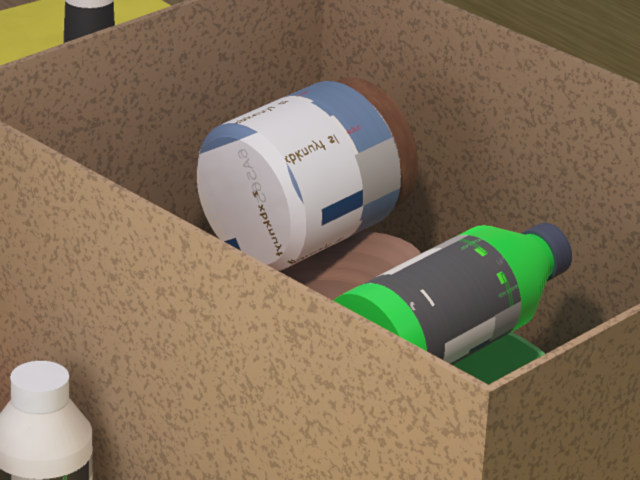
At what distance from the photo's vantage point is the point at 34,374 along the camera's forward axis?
1274mm

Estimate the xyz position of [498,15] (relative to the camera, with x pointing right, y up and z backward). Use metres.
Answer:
(0.290, 0.365, -3.999)

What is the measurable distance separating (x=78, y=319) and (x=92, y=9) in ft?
0.754

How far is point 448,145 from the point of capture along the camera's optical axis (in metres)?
1.480

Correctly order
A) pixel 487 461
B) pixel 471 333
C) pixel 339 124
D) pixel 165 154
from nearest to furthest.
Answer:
1. pixel 487 461
2. pixel 471 333
3. pixel 339 124
4. pixel 165 154

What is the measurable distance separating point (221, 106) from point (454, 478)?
435 millimetres

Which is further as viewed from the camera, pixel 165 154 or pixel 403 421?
pixel 165 154

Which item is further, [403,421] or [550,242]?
[550,242]

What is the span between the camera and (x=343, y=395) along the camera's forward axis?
3.776ft

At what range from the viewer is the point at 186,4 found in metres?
1.430

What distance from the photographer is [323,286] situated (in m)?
1.389

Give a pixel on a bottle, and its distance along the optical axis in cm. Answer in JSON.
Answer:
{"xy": [464, 289], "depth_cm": 126.4}

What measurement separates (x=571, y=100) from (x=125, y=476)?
0.332 meters

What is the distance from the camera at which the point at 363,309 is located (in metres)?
1.245

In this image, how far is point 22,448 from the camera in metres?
1.267

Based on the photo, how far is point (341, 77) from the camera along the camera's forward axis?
1.529 metres

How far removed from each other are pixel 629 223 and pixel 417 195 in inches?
6.60

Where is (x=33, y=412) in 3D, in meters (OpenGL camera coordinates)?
(-0.148, -0.089, -1.265)
